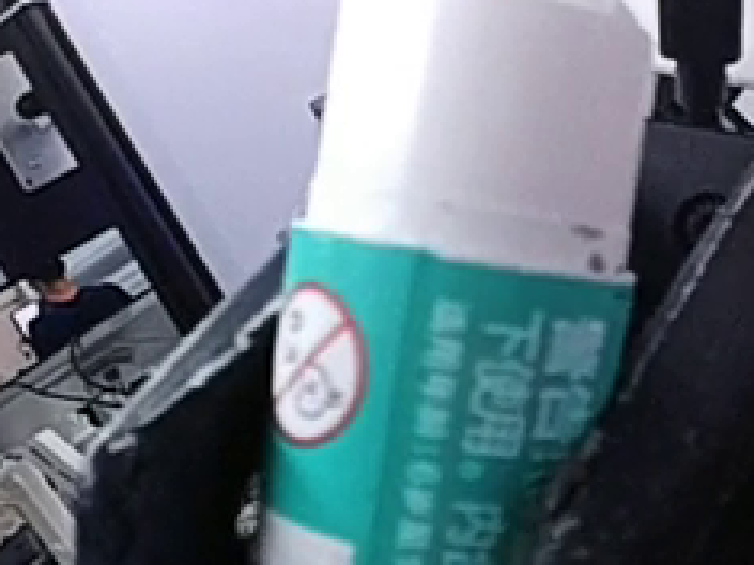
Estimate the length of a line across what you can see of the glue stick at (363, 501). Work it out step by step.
Actual size: about 1.8 cm
Opposite edges: (262, 486), (535, 529)
Size in the image = sqrt((535 - 262)^2 + (529 - 486)^2) = 276 px
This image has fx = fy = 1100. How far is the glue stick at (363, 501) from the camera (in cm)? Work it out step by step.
Distance from the camera = focal length * actual size / size in the image = 1100 * 1.8 / 276 = 7.2 cm
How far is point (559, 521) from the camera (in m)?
0.068
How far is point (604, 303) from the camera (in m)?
0.069
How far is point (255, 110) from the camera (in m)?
0.680
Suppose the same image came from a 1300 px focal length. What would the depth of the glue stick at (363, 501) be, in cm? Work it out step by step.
Distance from the camera = focal length * actual size / size in the image = 1300 * 1.8 / 276 = 8.5 cm
